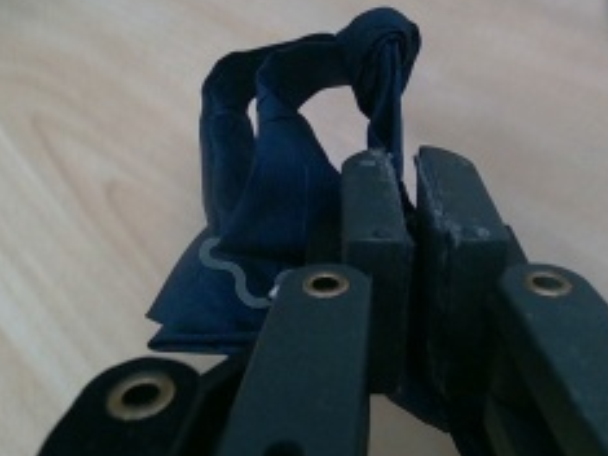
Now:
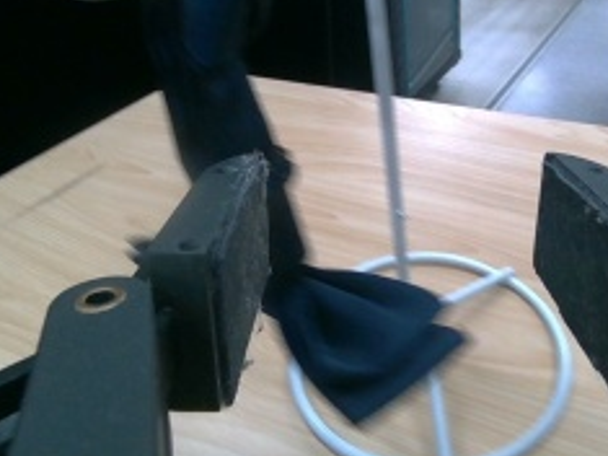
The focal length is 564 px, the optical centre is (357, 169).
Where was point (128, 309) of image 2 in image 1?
on the gripper
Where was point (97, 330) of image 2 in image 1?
on the gripper
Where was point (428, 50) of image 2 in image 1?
out of view
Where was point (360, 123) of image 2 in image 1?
out of view
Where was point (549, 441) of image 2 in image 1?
out of view
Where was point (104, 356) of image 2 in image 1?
on the gripper
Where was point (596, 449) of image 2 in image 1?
out of view
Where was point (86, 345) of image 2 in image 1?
on the gripper
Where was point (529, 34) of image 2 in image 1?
out of view
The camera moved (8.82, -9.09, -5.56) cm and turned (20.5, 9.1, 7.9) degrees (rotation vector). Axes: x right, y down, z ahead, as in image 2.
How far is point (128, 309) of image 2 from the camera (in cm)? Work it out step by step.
In image 1: it moves with the camera, so can't triangulate
Depth by eye ≈ 6.7 cm
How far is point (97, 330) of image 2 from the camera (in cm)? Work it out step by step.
In image 1: it moves with the camera, so can't triangulate
Depth by eye ≈ 6.3 cm
